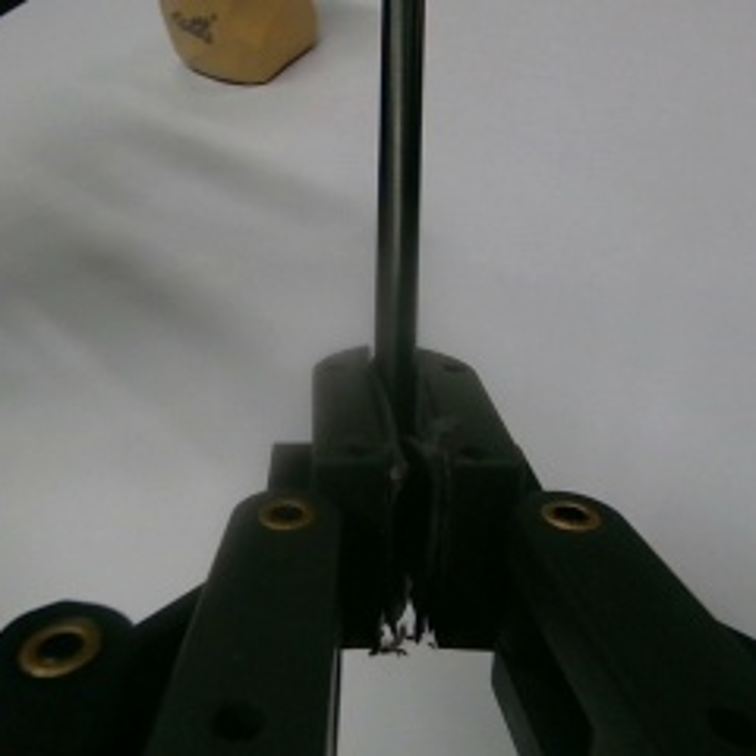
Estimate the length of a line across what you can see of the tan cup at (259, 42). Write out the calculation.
Real size: about 7.6 cm
Edge pixels: (174, 42), (316, 42)
Size in the image = 316 - 174 = 142 px
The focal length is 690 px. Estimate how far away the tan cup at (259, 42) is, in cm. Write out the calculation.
Distance from the camera = focal length * real size / size in the image = 690 * 7.6 / 142 = 36.9 cm
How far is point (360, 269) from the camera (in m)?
0.268
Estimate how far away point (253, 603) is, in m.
0.060
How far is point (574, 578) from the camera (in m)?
0.063
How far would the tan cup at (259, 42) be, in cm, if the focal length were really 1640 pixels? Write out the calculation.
Distance from the camera = focal length * real size / size in the image = 1640 * 7.6 / 142 = 87.8 cm
